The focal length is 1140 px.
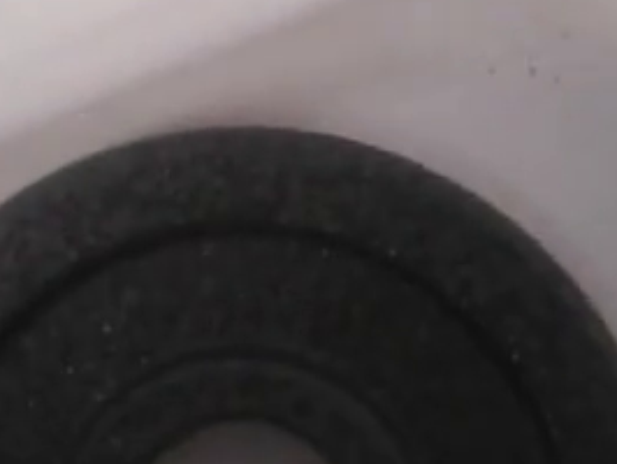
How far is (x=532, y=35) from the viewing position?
14.8 cm

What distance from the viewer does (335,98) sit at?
0.15 metres

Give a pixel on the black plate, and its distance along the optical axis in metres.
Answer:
(253, 265), 0.123 metres

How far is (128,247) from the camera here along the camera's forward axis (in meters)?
0.12

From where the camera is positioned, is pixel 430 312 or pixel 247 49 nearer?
pixel 430 312

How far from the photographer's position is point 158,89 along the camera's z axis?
0.481 ft

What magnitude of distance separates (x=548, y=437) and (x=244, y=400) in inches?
1.26

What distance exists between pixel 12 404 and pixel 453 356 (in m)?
0.05

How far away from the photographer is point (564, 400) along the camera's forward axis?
12.1 cm

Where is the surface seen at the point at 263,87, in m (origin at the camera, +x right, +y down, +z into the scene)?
(-0.006, -0.019, 0.147)

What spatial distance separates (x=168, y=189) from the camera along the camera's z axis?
4.84 inches

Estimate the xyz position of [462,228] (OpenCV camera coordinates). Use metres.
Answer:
(0.016, 0.000, 0.124)

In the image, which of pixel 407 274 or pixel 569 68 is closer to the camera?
pixel 407 274

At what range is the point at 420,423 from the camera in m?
0.12

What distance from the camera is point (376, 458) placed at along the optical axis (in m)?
0.12

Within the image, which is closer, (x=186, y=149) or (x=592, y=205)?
(x=186, y=149)
